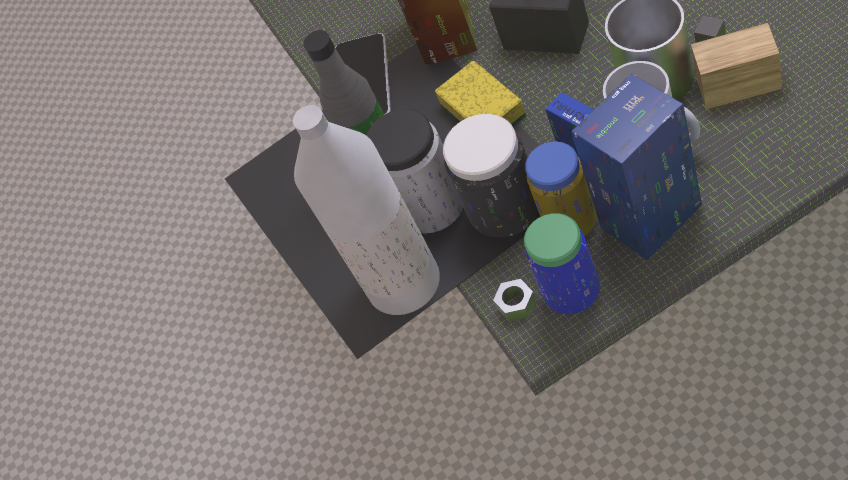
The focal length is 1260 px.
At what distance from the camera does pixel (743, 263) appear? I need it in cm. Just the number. 214
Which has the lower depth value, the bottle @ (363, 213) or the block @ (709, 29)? bottle
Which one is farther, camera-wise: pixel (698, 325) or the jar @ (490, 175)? pixel (698, 325)
